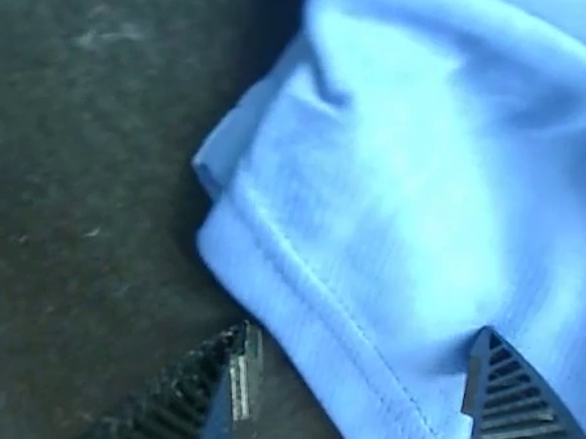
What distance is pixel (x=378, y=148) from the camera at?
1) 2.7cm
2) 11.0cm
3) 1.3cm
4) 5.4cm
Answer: 2
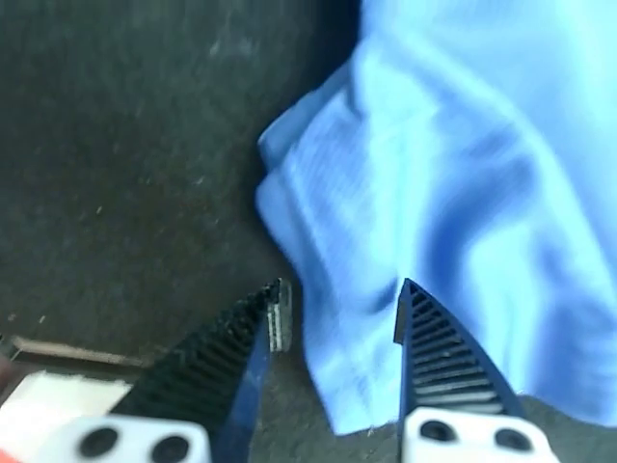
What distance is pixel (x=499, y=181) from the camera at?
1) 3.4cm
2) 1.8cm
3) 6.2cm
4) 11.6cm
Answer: 4
